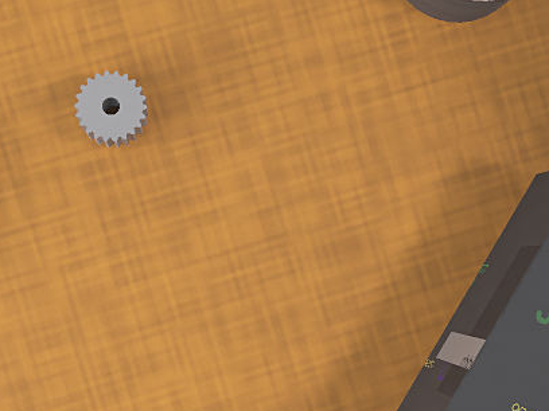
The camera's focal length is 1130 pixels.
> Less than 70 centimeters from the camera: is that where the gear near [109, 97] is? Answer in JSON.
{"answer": true}
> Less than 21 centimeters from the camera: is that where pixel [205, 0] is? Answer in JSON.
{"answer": false}
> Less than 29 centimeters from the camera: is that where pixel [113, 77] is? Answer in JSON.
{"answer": false}
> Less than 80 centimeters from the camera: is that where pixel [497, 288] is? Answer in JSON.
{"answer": true}
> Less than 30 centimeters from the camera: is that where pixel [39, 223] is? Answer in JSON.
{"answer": false}
